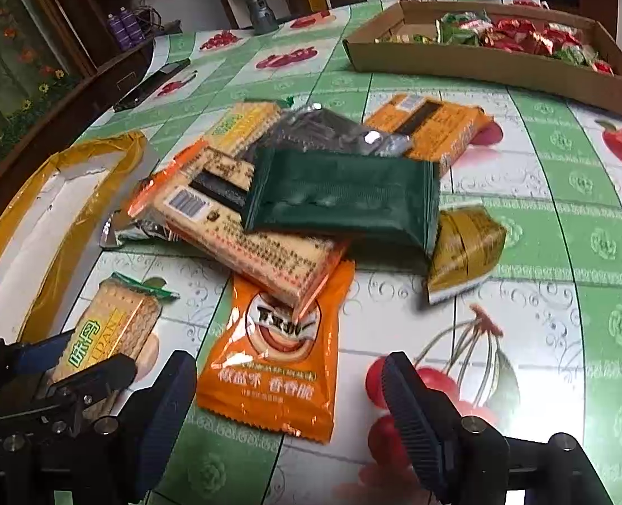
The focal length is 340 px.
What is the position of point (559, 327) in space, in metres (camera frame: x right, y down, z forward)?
(0.120, 0.034, 0.131)

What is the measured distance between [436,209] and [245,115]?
0.199m

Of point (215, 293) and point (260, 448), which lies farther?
point (215, 293)

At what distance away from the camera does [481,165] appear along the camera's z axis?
0.207 meters

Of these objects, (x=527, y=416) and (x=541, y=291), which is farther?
(x=541, y=291)

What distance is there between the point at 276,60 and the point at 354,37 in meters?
0.144

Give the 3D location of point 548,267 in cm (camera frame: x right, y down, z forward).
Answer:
(12.7, 0.7, 15.1)

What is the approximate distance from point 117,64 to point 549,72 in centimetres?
161.0

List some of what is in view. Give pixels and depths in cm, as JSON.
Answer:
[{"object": "dark green pack", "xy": [342, 196], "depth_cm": 16.4}, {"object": "orange cracker pack", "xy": [245, 229], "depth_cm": 16.6}, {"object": "cardboard tray", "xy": [490, 56], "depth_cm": 24.5}, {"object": "orange snack pouch", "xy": [278, 358], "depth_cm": 14.7}]

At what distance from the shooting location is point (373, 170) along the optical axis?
170 millimetres

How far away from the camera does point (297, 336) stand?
152mm

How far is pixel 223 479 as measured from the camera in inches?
5.01

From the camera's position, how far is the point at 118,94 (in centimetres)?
126.6

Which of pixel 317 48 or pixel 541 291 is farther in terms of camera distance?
pixel 317 48

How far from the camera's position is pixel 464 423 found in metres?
0.074

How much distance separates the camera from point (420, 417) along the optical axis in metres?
0.081

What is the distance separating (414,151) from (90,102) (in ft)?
4.962

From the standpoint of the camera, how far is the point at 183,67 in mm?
550
